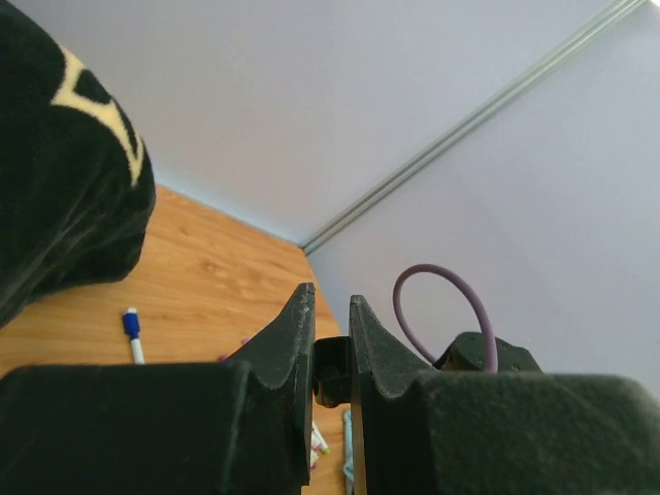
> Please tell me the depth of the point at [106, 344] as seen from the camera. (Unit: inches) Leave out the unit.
16.4
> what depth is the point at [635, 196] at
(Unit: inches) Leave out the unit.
29.6
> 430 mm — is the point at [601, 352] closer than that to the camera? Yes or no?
no
